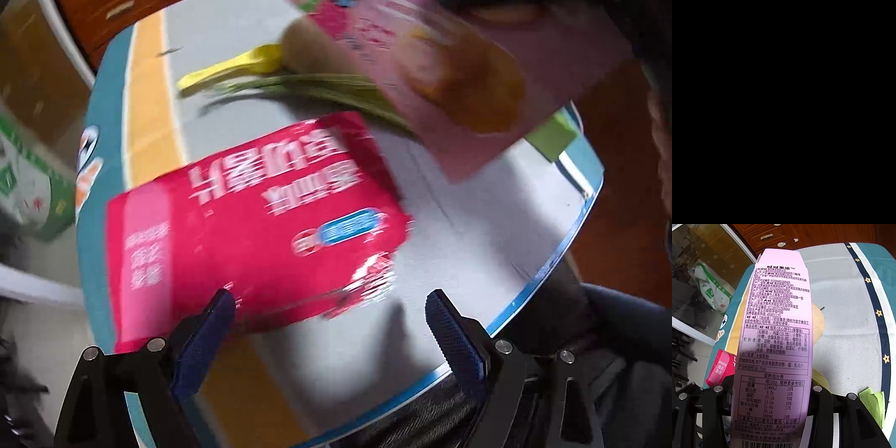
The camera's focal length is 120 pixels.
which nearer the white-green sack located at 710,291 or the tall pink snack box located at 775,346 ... the tall pink snack box
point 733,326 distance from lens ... 0.328 m
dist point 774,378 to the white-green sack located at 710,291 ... 1.092 m
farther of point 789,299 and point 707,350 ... point 707,350
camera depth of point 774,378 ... 0.072 m
